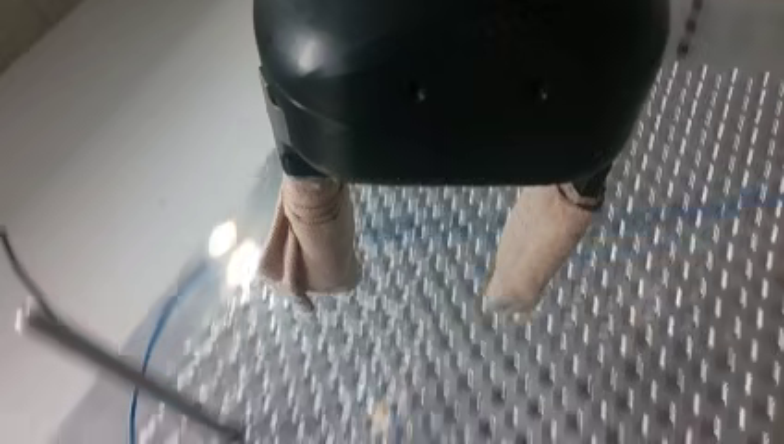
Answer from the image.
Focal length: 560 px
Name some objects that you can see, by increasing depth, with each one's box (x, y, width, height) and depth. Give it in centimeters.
dark grey rod: [24, 309, 218, 133]; 20.7 cm
thin blue cable: [128, 265, 81, 179]; 39.9 cm

